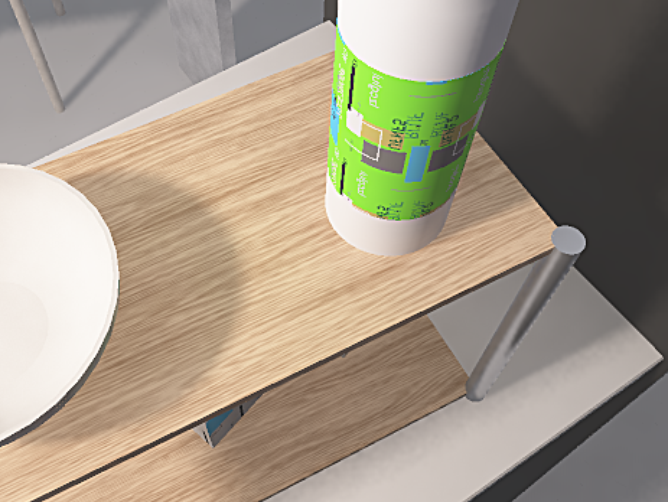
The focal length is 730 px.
<question>Could you tell me how far apart the surface at [550, 38] and the surface at [635, 489] really are? (in centimeters) Answer in JSON.</question>
<answer>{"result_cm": 115.0}</answer>
<question>How far away from the viewer does the surface at [306, 478] sit? (in centimeters) Answer in JSON.</question>
<answer>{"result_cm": 63.9}</answer>
<question>Estimate depth: the surface at [134, 390]. (in centimeters) Answer in JSON.</question>
<answer>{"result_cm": 39.4}</answer>
<question>The surface at [528, 64] closer than 50 cm to the lens? Answer in JSON.</question>
<answer>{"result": false}</answer>
<question>need distance the surface at [520, 156] to the surface at [306, 478]
(in centimeters) Answer in JSON.</question>
<answer>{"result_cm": 36.9}</answer>
<question>Does the surface at [520, 156] or the surface at [550, 38] sit farther from the camera? Answer in JSON.</question>
<answer>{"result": "surface at [520, 156]"}</answer>
<question>Which is the more distant of the surface at [195, 478] and the surface at [635, 489]? Answer in JSON.</question>
<answer>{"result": "surface at [635, 489]"}</answer>
